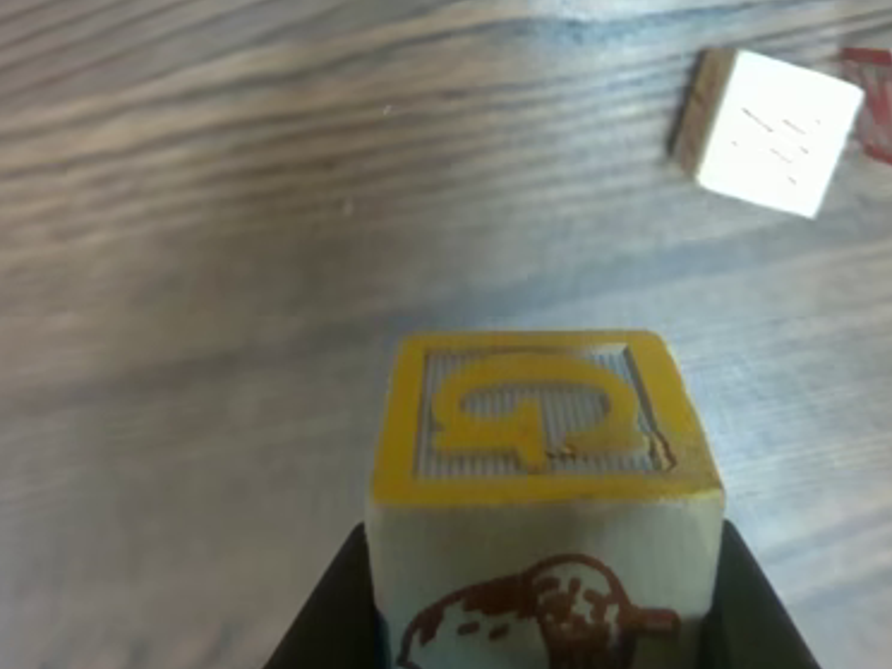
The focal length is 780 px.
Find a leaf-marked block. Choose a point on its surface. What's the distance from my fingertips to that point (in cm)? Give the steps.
Where the fingertips would meet: at (522, 565), depth: about 9.5 cm
Leaf-marked block: at (545, 502), depth: about 7.3 cm
Forward = object depth - fingertip depth = 7.3 - 9.5 = -2.2 cm
Right of the fingertips: about 0.2 cm
Down from the fingertips: about -1.4 cm
Straight-line distance = sqrt(forward^2 + right^2 + down^2) = sqrt((-2.2)^2 + 0.2^2 + (-1.4)^2) = 2.6 cm
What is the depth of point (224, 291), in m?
0.21
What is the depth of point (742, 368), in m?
0.23
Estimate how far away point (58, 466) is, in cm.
22.5
